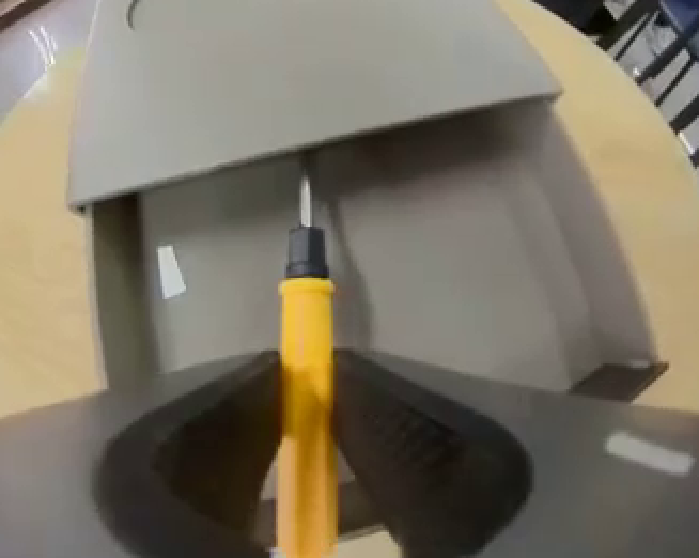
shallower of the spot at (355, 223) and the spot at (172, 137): spot at (172, 137)
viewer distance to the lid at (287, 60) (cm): 12.3
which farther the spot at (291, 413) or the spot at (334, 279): spot at (334, 279)
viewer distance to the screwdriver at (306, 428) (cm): 10.9
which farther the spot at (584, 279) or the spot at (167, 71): spot at (584, 279)
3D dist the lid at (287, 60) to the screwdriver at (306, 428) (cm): 15.1
